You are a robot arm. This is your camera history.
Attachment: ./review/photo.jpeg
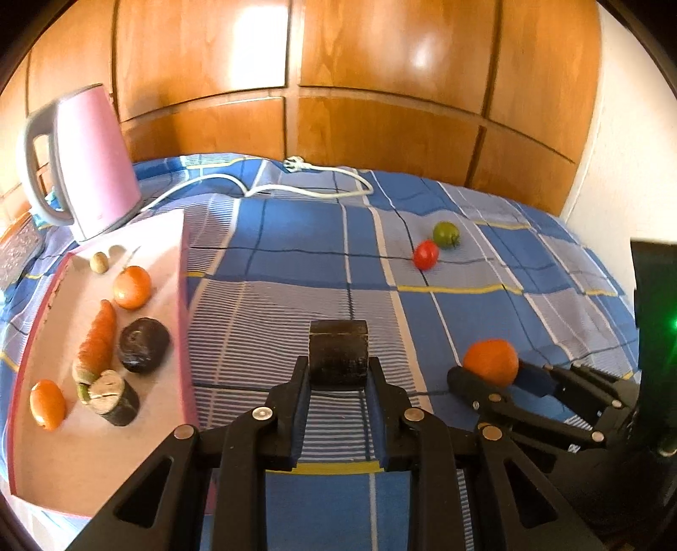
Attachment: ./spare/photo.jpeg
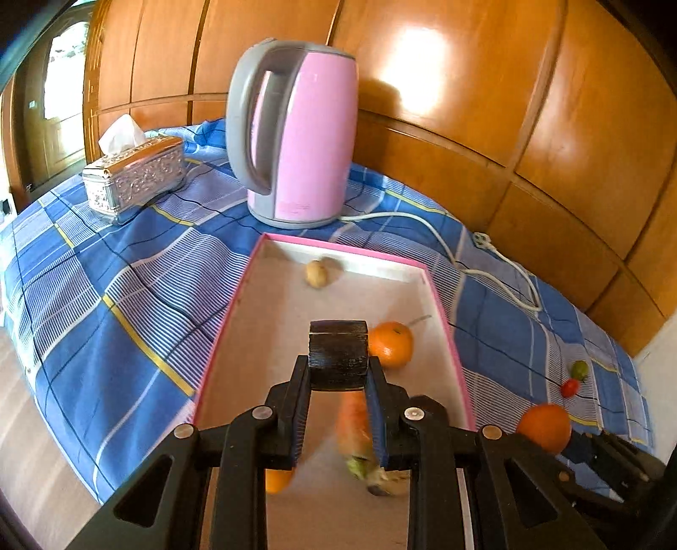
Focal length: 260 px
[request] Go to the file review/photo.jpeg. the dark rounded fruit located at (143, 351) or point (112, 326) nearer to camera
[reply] The dark rounded fruit located at (143, 351)
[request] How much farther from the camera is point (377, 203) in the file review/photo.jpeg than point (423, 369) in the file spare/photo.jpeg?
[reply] 136 millimeters
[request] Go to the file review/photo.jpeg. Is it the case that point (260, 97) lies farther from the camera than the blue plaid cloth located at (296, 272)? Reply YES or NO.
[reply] YES
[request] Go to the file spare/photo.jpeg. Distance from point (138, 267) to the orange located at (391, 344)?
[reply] 270 millimeters
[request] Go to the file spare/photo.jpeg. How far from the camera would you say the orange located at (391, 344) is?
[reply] 193 millimeters
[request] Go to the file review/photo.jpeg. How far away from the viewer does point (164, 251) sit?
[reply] 234 millimeters
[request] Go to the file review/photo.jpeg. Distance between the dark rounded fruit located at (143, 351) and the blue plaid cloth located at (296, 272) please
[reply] 149 millimeters
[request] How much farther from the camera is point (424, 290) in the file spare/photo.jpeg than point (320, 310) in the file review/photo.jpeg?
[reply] 65 millimeters
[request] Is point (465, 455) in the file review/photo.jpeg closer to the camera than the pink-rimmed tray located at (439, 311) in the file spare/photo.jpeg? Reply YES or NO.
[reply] YES
